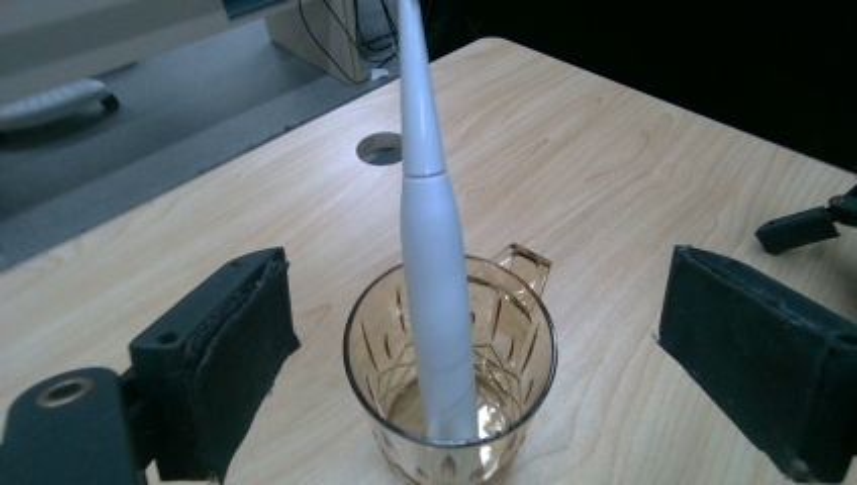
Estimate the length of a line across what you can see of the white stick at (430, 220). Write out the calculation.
Actual size ≈ 2.0 cm
Opposite edges: (402, 223), (458, 218)
Size in pixels = √((458 − 402)² + (223 − 218)²) = 56 px
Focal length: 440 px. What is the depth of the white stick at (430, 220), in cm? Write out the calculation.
Distance from the camera = focal length × actual size / size in pixels = 440 × 2.0 / 56 = 15.7 cm
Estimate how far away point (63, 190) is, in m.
1.251
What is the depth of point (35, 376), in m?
0.258
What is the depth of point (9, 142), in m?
1.404
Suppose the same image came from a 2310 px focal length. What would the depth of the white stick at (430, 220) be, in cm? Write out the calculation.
Distance from the camera = focal length × actual size / size in pixels = 2310 × 2.0 / 56 = 82.5 cm
